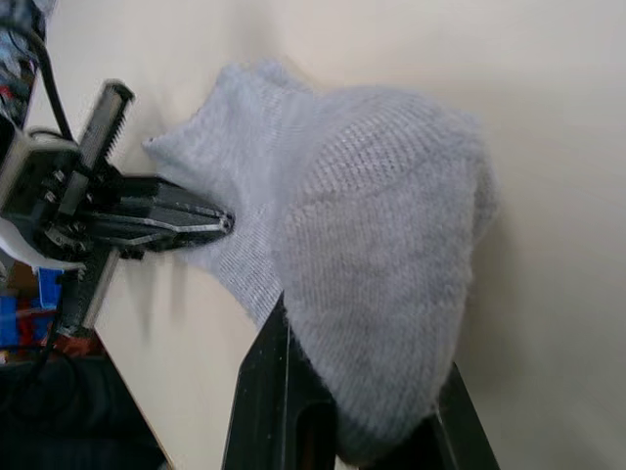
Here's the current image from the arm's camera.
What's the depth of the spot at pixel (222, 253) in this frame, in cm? About 15.9 centimeters.
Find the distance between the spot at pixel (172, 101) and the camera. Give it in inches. About 10.1 inches.
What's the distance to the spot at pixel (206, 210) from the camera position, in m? About 0.165 meters.
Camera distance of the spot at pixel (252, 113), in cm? About 15.3 centimeters.
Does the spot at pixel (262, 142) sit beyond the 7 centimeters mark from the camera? Yes.
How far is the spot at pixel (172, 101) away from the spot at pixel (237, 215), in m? About 0.145 meters.
